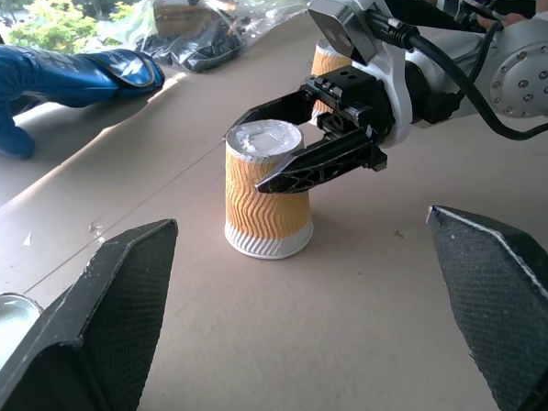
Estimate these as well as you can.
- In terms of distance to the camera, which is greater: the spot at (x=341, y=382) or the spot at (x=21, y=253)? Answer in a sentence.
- The more distant is the spot at (x=21, y=253).
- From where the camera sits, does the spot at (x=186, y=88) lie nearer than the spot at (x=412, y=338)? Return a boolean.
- false
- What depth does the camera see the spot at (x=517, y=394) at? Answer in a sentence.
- That's 2.6 inches.
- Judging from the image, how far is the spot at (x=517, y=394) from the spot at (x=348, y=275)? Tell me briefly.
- About 7.6 inches.
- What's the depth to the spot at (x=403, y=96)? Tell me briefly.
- Depth: 8.9 inches.
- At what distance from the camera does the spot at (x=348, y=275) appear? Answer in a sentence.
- It's 10.2 inches away.
